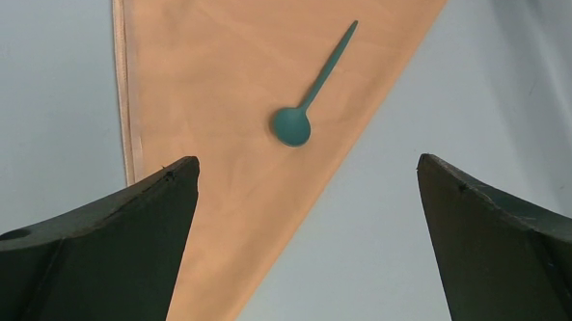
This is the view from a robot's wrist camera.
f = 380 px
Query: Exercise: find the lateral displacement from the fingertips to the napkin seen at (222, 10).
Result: Just about 3.6 inches left.
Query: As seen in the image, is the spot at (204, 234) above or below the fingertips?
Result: In the image, the spot at (204, 234) is below the fingertips.
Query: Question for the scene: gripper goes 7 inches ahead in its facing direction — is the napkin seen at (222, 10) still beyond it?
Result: yes
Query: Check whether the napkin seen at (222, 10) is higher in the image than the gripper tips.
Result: Yes.
